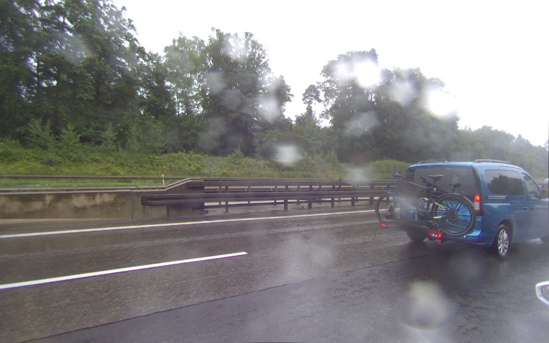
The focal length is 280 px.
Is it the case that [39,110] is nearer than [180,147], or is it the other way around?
[39,110]

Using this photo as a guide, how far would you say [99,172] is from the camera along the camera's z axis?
30042 mm

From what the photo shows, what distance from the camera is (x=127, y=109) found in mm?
40240

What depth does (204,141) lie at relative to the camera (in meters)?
44.9

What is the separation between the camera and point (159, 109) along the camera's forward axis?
50627mm

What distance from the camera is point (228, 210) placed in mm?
10654

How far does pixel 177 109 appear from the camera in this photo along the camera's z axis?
4564 centimetres

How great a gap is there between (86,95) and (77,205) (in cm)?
3590

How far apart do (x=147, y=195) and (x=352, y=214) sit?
6413 millimetres

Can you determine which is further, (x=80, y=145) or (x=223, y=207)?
(x=80, y=145)

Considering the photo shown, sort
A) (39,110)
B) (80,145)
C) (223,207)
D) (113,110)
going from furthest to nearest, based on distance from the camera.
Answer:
(113,110)
(39,110)
(80,145)
(223,207)

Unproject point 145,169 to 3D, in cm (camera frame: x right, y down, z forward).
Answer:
(-1524, -40, 3259)

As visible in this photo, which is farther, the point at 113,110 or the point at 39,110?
the point at 113,110

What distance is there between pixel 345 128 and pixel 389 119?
9.69 metres

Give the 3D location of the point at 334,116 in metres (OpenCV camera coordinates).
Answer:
(12.21, -11.59, 59.39)

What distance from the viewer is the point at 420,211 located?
4.99 meters

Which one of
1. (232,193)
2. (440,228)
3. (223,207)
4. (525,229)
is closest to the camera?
(440,228)

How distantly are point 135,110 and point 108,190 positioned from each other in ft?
120

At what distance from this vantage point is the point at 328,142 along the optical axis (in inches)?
2428

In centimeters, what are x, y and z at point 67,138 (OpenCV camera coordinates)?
(-2236, -361, 3002)

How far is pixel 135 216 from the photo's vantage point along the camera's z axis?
8.72 meters

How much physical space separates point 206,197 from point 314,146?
48316 mm

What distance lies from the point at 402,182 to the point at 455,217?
1.10 metres
